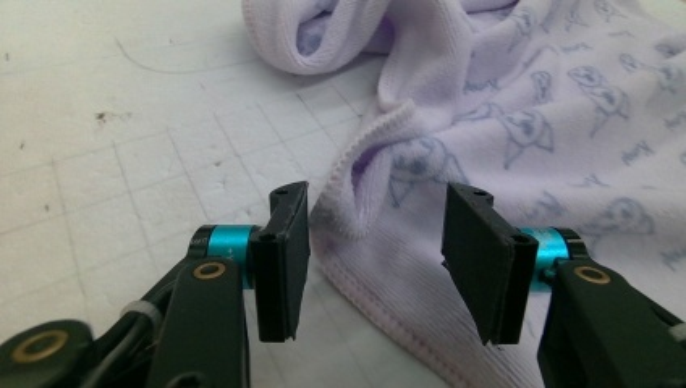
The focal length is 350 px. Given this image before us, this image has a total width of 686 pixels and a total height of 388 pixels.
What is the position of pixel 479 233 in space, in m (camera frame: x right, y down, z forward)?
(0.032, 0.009, 0.081)

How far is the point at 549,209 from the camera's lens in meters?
0.13

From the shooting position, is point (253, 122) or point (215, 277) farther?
point (253, 122)

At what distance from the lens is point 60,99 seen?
0.14 meters

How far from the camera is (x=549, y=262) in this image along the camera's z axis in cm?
7.6

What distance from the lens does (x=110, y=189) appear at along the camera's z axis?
12.1 cm

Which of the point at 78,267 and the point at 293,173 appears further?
the point at 293,173

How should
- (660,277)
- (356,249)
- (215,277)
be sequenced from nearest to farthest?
(215,277) → (356,249) → (660,277)

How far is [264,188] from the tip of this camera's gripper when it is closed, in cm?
4.4

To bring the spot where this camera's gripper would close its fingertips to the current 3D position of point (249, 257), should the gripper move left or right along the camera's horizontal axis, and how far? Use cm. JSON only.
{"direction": "left", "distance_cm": 3.0}

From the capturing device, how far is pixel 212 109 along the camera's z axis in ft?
0.50

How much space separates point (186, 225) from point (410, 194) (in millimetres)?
77

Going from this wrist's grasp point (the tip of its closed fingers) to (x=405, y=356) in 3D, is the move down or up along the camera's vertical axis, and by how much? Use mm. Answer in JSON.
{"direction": "down", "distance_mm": 41}

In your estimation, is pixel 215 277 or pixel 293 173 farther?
pixel 293 173

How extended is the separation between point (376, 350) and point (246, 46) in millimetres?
158

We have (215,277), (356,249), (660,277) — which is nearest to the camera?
(215,277)

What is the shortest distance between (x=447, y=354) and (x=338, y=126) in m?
0.10

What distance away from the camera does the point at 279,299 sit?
7.2cm

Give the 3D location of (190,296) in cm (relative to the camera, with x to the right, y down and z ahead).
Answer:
(-2.7, 1.8, 6.1)

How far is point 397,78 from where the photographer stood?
0.16 meters

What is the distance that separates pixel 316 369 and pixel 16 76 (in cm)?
16.7

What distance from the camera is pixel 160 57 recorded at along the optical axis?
0.545 ft

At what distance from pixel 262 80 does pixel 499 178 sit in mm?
115

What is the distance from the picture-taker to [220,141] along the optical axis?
142 millimetres

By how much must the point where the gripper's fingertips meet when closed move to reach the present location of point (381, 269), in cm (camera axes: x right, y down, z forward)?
(0.3, 1.8, 0.6)

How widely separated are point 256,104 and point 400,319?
0.358 ft

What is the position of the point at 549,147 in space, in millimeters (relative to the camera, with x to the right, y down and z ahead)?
(91, -20, 155)
